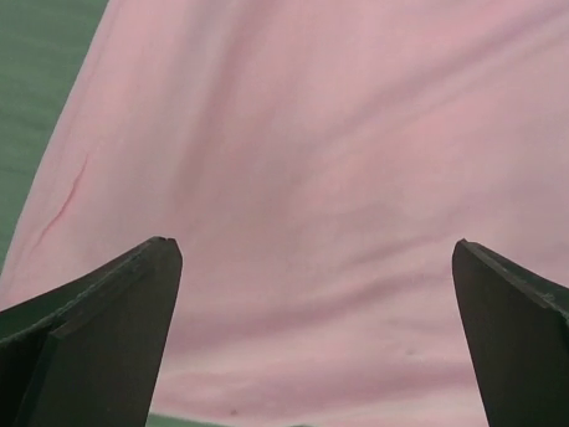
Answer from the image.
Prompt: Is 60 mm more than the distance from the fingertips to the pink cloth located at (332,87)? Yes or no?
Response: no

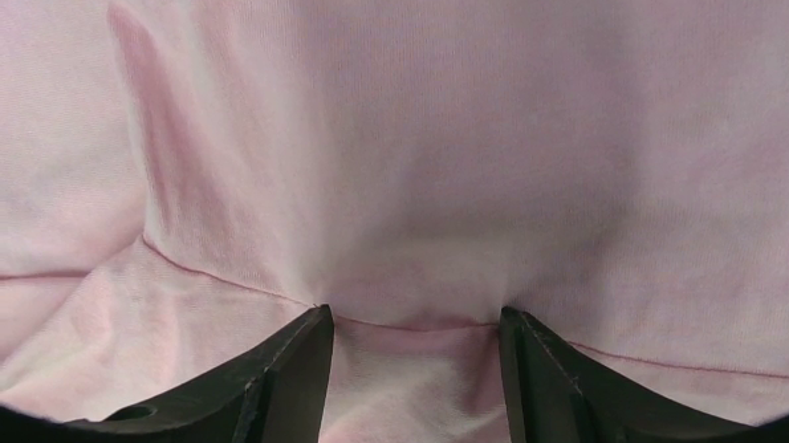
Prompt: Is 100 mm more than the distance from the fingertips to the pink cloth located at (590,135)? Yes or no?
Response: yes

